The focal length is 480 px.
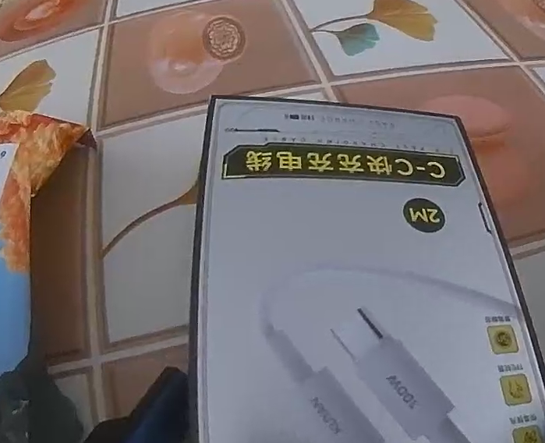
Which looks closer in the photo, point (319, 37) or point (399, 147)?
point (399, 147)

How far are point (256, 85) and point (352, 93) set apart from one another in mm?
41

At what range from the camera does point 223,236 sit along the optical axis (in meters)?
0.113

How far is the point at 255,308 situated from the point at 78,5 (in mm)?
256

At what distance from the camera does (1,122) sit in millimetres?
144

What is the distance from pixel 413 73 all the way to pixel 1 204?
0.170 m

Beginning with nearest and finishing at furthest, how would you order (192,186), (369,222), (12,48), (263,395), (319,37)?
(263,395)
(369,222)
(192,186)
(319,37)
(12,48)

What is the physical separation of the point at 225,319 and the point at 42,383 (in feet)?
0.218

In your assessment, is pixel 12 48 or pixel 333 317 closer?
pixel 333 317

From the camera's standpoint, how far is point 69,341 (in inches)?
5.30

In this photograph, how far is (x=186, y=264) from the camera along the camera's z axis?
0.486 ft

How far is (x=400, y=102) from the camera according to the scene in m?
0.187

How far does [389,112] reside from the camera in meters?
0.142

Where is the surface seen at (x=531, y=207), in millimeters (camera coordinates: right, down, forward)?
(91, -6, 152)

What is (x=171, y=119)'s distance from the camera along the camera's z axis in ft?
0.622

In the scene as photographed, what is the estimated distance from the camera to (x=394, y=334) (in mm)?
98

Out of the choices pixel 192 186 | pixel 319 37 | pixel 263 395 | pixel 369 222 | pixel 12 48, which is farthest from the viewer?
pixel 12 48

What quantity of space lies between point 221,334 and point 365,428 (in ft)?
0.116

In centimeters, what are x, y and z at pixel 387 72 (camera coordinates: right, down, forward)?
(4.9, -6.7, 20.1)

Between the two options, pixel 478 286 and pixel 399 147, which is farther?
pixel 399 147

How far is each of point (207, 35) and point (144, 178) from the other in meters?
0.096

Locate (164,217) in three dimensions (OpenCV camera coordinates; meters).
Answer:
(-0.037, -0.001, 0.160)

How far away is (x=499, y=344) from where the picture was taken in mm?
97
